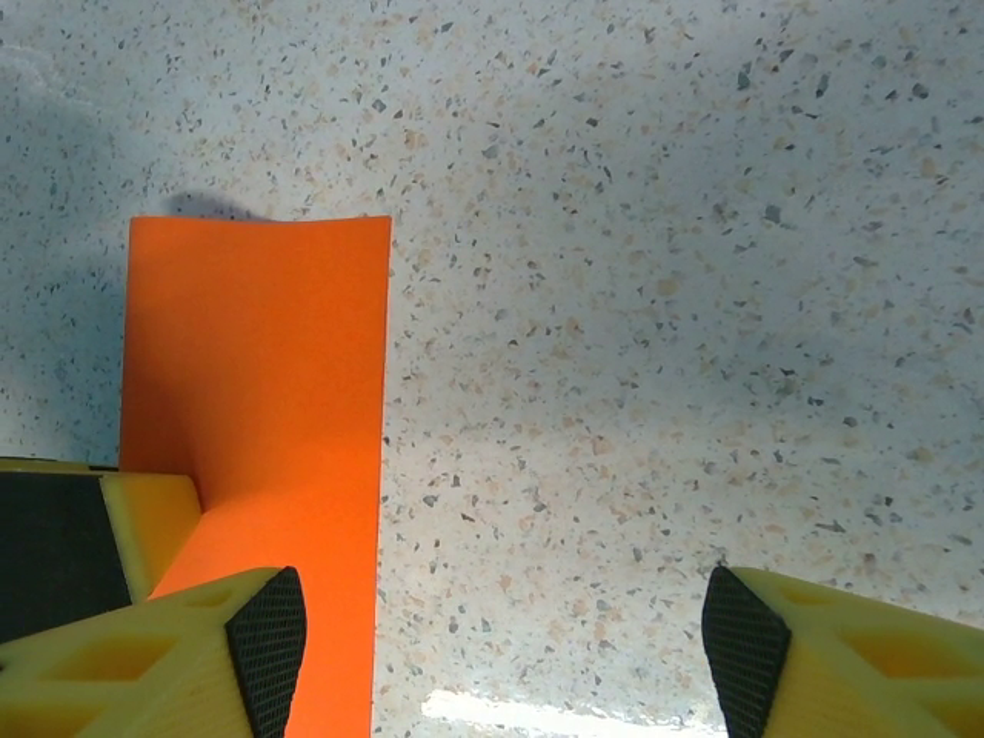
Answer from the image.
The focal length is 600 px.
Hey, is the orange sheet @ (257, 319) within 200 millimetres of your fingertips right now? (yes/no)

yes

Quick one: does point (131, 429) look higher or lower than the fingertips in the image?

higher

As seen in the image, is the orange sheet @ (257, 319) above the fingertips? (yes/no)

yes

